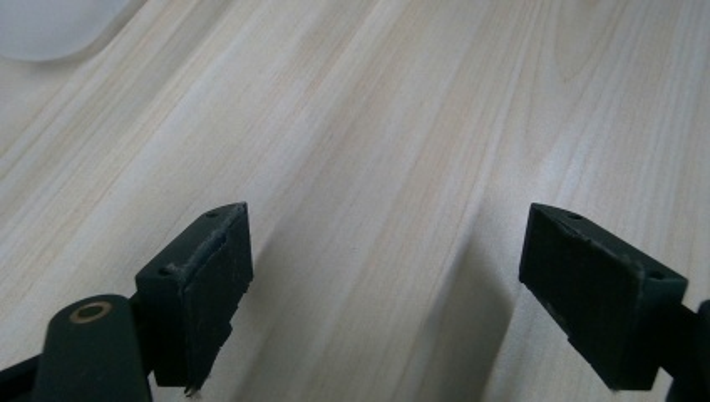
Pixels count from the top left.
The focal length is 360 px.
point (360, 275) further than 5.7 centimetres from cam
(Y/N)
Y
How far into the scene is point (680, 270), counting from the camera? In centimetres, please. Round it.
12 centimetres, roughly.
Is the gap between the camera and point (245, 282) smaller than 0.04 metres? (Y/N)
N
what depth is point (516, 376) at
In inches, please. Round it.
Close to 4 inches.
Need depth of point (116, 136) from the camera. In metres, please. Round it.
Maybe 0.12 metres.
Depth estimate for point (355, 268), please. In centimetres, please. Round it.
Roughly 11 centimetres.
